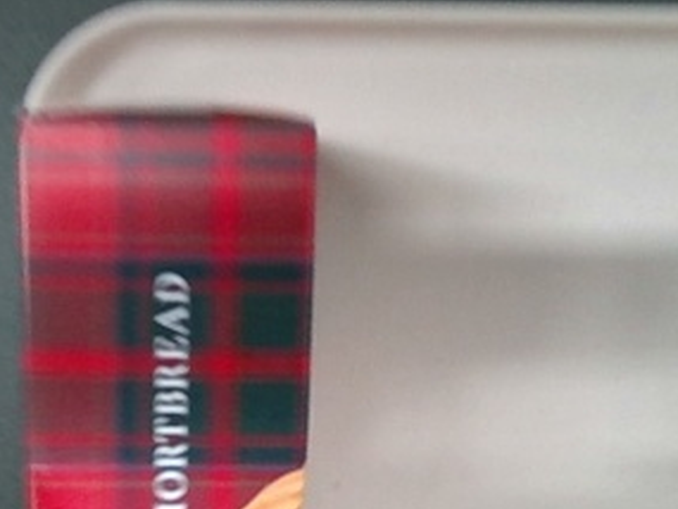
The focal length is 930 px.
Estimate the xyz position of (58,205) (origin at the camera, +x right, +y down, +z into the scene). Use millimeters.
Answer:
(-37, -6, 119)

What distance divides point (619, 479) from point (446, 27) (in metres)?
0.122

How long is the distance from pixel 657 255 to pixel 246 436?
148 mm

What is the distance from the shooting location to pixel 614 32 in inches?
9.13

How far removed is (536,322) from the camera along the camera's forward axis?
23.5cm

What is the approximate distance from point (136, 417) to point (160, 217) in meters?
0.027

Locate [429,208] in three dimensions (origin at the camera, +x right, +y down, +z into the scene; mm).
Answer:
(22, -11, 230)

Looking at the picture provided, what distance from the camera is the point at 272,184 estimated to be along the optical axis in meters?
0.122

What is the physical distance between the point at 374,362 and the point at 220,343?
112 millimetres

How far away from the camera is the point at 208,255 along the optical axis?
0.122 m

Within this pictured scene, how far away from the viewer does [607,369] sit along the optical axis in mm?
237

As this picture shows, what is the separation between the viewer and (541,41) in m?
0.230

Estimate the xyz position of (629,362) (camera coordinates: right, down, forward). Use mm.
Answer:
(73, 28, 238)

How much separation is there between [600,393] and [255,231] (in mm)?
144

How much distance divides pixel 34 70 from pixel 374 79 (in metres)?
0.082

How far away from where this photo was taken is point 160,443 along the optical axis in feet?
0.401

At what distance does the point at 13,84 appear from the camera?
0.219m

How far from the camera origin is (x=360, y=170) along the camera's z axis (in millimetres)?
227
